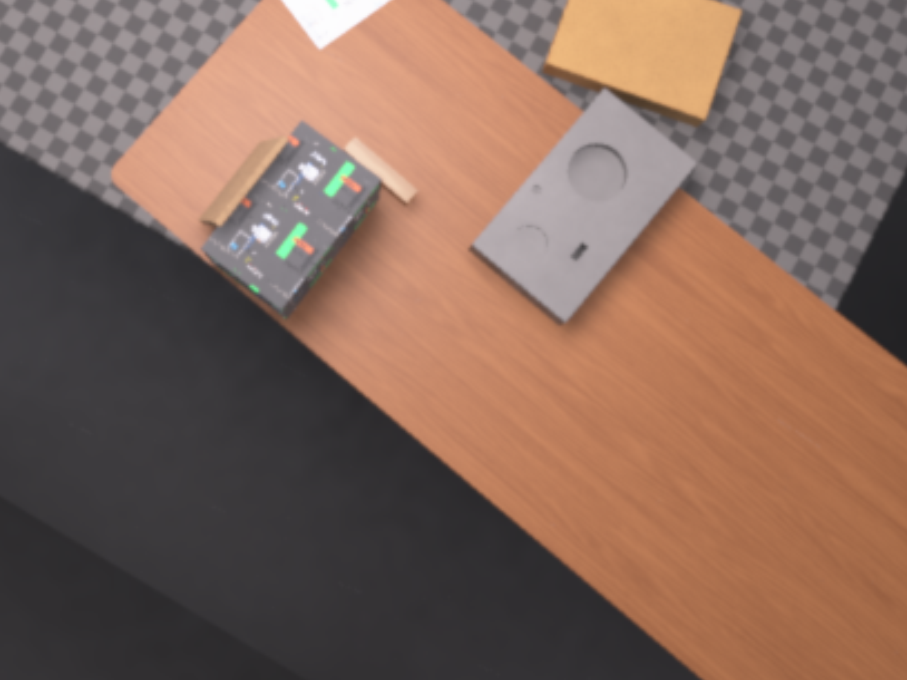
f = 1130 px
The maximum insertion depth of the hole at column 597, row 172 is 9 mm.
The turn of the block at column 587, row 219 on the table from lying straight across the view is 50°.
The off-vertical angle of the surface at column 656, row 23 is 90°.
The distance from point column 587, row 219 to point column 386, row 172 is 148 mm.
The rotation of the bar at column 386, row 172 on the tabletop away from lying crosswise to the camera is 41°.
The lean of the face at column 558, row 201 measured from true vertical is 90°.
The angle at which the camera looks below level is 83°.
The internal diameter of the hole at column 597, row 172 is 43 mm.
